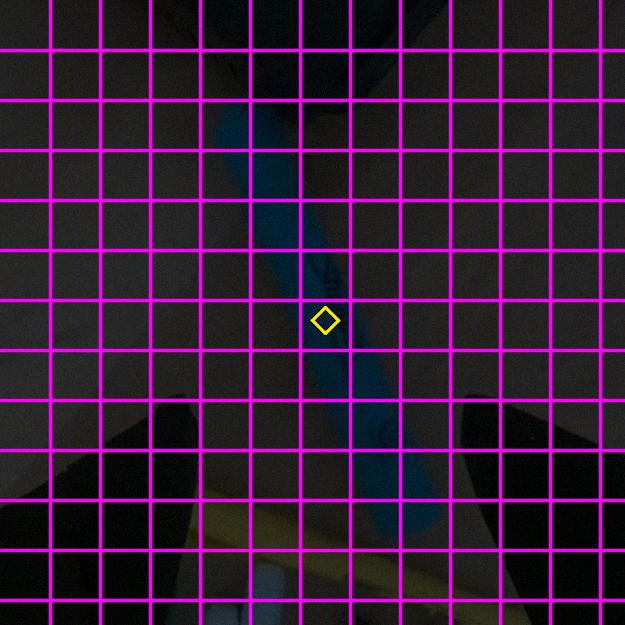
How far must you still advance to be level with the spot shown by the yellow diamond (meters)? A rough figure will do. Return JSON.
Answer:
{"result_m": 0.04}
